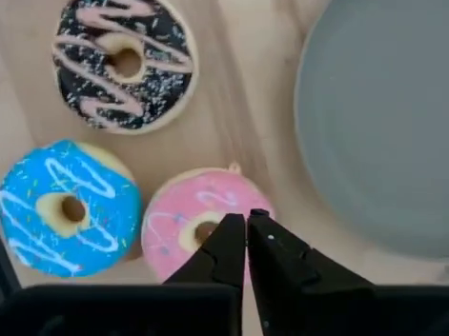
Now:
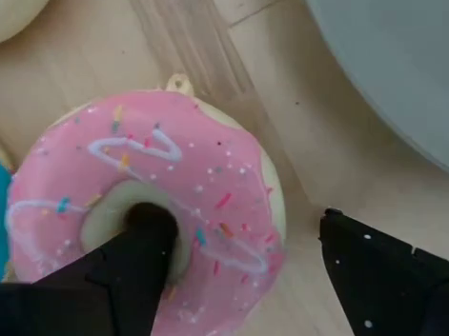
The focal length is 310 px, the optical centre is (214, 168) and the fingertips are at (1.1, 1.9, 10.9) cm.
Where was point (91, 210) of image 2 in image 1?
[189, 222]
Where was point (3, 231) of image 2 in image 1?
[139, 224]
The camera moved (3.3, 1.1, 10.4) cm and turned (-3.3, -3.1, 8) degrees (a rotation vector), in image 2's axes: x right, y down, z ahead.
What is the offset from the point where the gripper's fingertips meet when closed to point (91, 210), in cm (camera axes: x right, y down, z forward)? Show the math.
Match in image 1: (189, 222)
Lens distortion: small
With the camera's turn undone = (189, 222) rotated by (3.3, 3.1, -8) degrees = (212, 205)
Shift in x = 212 − 91 = 121 px
Pixels from centre = 212 − 214 = -2 px
Depth = (focal length × move right − pixels from centre × move ahead) / shift = (310 × 3.3 − (-2) × 10.4) / 121 = (1023 − (-20.8)) / 121 = 1043.8 / 121 = 8.6 cm
Right of the camera = (x − centre x) × depth / focal length = (91 − 214) × 8.6 / 310 = -3.4 cm
Down from the camera = (y − centre y) × depth / focal length = (210 − 168) × 8.6 / 310 = 1.2 cm
Offset = (right, down, depth) − fingertips = (-3.4, 1.2, 8.6) − (1.1, 1.9, 10.9) = (-4.5, -0.7, -2.3) cm
Between the fingers? maybe
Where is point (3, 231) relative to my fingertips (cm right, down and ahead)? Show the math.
Match in image 1: (139, 224)
Lens distortion: small
With the camera's turn undone = (139, 224) rotated by (3.3, 3.1, -8) degrees = (164, 214)
Shift in x = 164 − 3 = 161 px
Pixels from centre = 164 − 214 = -50 px
Depth = (focal length × move right − pixels from centre × move ahead) / shift = (310 × 3.3 − (-50) × 10.4) / 161 = (1023 − (-520)) / 161 = 1543 / 161 = 9.6 cm
Right of the camera = (x − centre x) × depth / focal length = (3 − 214) × 9.6 / 310 = -6.5 cm
Down from the camera = (y − centre y) × depth / focal length = (231 − 168) × 9.6 / 310 = 2.0 cm
Offset = (right, down, depth) − fingertips = (-6.5, 2.0, 9.6) − (1.1, 1.9, 10.9) = (-7.6, 0.1, -1.3) cm
Between the fingers? no
